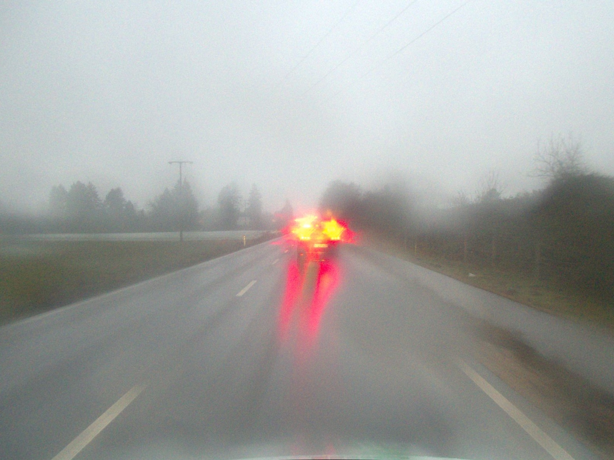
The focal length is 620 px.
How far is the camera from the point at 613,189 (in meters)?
31.6

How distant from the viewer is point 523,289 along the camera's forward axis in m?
17.5

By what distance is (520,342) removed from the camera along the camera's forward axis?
8.80 metres

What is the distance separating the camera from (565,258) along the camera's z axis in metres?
17.9

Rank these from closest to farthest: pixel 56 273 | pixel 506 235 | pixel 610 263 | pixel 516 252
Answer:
1. pixel 610 263
2. pixel 516 252
3. pixel 506 235
4. pixel 56 273

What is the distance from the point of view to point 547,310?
13.9m

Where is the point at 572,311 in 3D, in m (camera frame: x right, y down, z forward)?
(5.79, 1.69, 13.34)

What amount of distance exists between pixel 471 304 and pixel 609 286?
338cm

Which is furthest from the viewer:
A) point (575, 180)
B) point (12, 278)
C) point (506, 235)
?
point (575, 180)

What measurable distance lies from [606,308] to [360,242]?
9.47m

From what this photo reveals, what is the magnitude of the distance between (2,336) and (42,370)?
356cm

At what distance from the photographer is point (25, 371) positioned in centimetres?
710

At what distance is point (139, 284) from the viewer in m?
18.2

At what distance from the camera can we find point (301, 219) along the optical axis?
22.1 m

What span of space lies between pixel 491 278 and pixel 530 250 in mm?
1588

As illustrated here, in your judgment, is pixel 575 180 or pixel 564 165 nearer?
pixel 575 180

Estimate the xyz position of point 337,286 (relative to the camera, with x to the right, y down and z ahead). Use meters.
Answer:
(1.11, 1.94, 22.18)

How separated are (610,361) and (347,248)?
47.0 feet

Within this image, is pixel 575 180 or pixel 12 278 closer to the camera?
pixel 12 278

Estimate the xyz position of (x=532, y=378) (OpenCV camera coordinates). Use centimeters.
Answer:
(252, 157, 683)

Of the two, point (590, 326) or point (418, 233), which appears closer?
point (590, 326)

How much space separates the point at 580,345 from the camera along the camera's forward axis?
939 centimetres

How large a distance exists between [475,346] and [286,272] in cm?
1408
